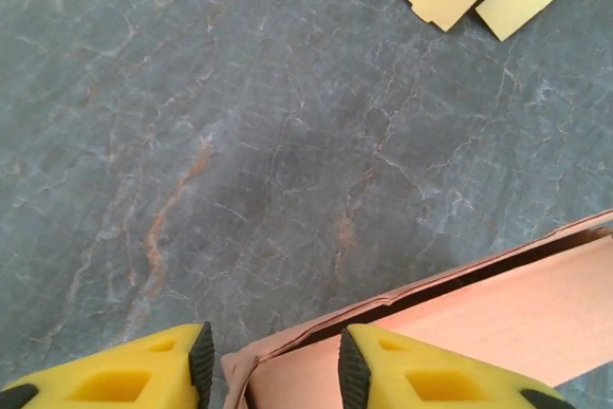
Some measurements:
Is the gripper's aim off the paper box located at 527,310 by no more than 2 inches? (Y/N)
N.
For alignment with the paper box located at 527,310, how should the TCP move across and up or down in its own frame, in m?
Aligning the claw with the paper box located at 527,310 in gripper coordinates takes 0.086 meters to the right and 0.026 meters down.
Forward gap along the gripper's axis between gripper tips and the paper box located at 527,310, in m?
To be level with the paper box located at 527,310, the gripper must still advance 0.040 meters.
